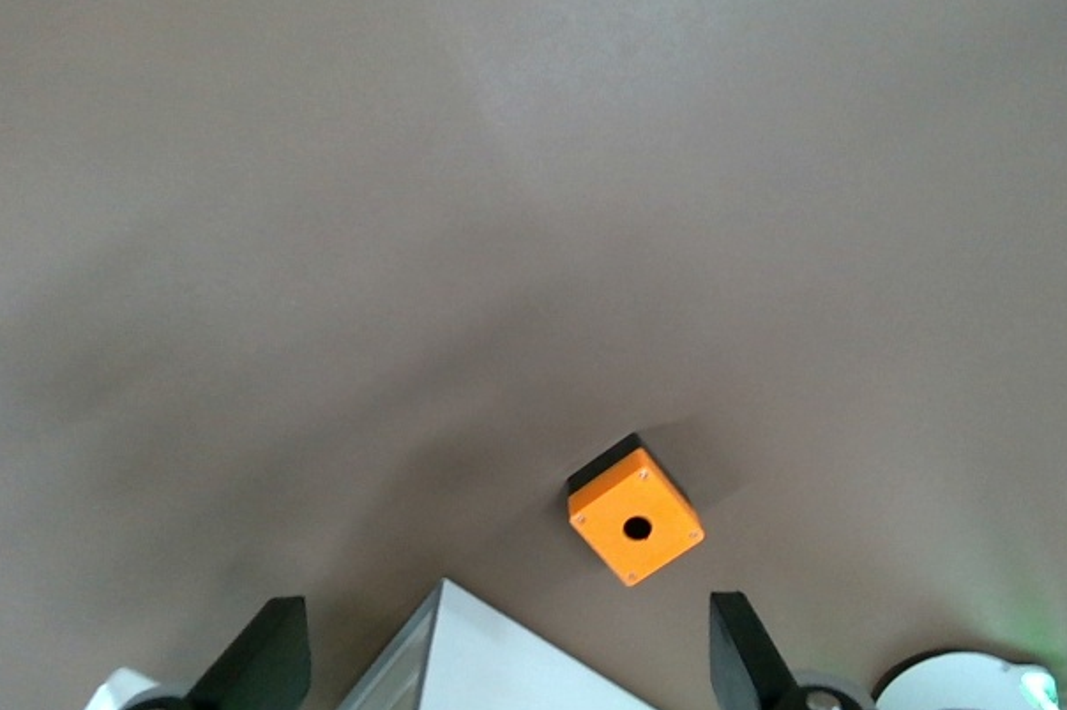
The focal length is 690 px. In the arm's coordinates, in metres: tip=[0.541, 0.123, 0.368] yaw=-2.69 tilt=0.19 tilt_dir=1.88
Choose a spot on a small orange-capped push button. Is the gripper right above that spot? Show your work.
Small orange-capped push button: pixel (633, 516)
Where the gripper would land: (546, 289)
Error right in the picture ≈ 0.065 m
Error up in the picture ≈ -0.166 m
Picture right, in the arm's axes = (cos(yaw), sin(yaw)) = (cos(-2.69), sin(-2.69)) = (-0.900, -0.436)
Picture up, in the arm's axes = (-sin(yaw), cos(yaw)) = (0.436, -0.900)
Move = error right × picture right + error up × picture up = 0.065 × (-0.900, -0.436) + (-0.166) × (0.436, -0.900) = (-0.131, 0.121) m
Target = tip + move = (0.541, 0.123) + (-0.131, 0.121) = (0.410, 0.244) m
Length of the move = √((-0.131)² + 0.121²) = 0.178 m
Lined up (within 0.02 m)? 0.178 ≥ 0.02, so no
